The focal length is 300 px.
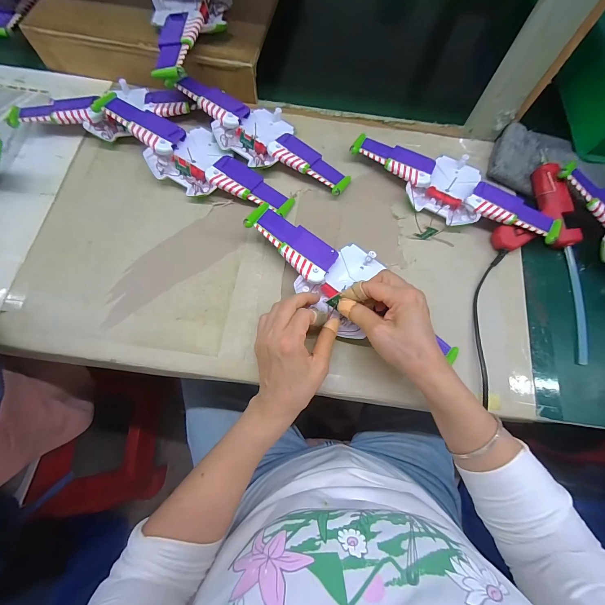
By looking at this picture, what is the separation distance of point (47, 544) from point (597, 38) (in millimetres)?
1293

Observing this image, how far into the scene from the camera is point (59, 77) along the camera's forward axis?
523 millimetres

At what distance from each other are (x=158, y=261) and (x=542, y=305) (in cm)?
50.3

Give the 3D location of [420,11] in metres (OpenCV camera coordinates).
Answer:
(0.277, -0.682, 0.704)

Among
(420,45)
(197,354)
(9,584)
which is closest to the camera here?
(197,354)

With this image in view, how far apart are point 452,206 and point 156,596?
1.721 ft

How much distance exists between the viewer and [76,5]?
1.521 feet

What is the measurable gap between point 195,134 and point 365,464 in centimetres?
50.6

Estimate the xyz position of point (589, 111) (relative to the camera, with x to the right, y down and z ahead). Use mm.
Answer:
(420, -280, 441)

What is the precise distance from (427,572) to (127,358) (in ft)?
1.12

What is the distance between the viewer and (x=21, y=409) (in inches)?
17.16

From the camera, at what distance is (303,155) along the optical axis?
431 millimetres

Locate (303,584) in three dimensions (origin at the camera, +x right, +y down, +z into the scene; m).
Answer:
(0.001, 0.168, 0.179)

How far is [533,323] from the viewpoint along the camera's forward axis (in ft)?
1.26

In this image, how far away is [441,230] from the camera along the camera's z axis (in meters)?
0.41

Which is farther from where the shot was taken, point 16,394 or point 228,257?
point 16,394

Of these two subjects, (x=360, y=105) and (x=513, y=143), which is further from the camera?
(x=360, y=105)

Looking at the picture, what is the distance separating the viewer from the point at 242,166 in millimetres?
428

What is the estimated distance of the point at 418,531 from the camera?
0.20 m

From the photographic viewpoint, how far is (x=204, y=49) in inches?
17.09

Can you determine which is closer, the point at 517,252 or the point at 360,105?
the point at 517,252

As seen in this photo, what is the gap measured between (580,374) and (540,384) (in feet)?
0.18

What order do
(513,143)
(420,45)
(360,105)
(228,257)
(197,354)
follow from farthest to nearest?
(360,105) → (420,45) → (513,143) → (228,257) → (197,354)
